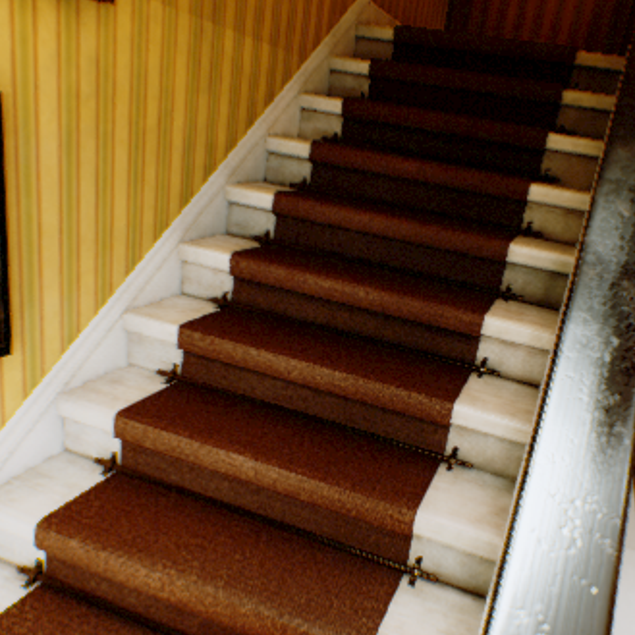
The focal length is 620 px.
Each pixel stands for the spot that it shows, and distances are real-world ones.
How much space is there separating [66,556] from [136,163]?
1.37m

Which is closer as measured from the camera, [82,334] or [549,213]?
[82,334]

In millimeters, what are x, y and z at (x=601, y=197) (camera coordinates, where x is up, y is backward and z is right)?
(226, -1141, 543)

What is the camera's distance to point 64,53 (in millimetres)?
1993

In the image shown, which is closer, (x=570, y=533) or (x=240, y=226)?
(x=570, y=533)

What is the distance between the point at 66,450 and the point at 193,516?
630 millimetres

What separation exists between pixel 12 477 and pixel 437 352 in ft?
5.12

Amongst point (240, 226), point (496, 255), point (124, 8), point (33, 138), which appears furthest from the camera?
point (240, 226)

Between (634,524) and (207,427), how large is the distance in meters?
2.07

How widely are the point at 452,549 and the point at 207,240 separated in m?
1.73

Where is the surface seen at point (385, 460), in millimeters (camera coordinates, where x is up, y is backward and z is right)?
(-488, -2052, 236)

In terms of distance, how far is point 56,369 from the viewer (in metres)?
2.24

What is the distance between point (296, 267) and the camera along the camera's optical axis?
254 cm

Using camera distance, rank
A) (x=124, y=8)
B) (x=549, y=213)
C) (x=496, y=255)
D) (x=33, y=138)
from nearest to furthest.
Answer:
(x=33, y=138), (x=124, y=8), (x=496, y=255), (x=549, y=213)

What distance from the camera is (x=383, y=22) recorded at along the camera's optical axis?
4280 mm

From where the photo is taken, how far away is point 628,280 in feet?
3.27

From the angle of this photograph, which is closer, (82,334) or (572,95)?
(82,334)

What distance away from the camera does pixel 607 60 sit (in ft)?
11.0

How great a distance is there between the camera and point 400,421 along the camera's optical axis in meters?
2.15

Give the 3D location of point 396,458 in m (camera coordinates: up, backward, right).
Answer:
(-0.49, -2.07, 0.28)

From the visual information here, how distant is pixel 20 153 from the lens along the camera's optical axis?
6.32 ft

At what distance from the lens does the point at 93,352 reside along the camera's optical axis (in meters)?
2.38

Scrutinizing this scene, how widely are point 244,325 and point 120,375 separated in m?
0.51
